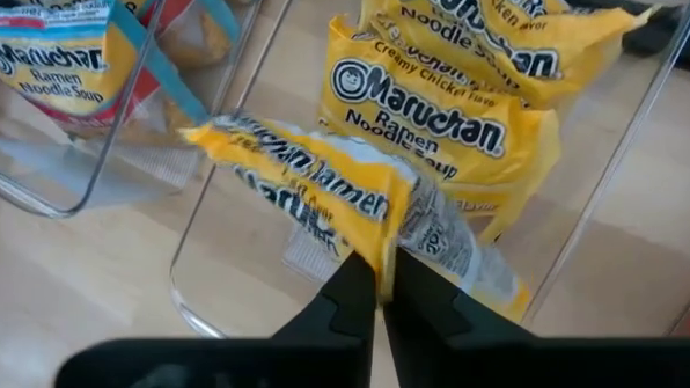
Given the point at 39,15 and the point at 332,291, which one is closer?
the point at 332,291

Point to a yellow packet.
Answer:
(312, 187)

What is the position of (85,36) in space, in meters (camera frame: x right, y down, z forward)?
(-0.152, -0.092, 0.220)

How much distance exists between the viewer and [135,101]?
0.252 metres

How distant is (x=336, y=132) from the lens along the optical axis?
0.196m

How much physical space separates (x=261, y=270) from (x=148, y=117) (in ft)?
0.450

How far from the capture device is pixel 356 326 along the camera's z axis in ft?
0.197

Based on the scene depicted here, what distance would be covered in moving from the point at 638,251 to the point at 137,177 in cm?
36.8

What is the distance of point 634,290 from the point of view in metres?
0.224

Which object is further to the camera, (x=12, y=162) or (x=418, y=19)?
(x=12, y=162)

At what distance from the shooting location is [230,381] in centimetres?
3.5

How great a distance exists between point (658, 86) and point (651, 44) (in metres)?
0.025

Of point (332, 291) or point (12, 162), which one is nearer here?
point (332, 291)

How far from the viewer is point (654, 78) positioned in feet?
0.732

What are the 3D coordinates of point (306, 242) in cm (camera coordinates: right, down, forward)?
(-2.9, 3.6, 28.2)

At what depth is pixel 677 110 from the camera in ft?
0.721

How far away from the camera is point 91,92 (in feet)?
0.796

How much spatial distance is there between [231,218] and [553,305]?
0.780 ft
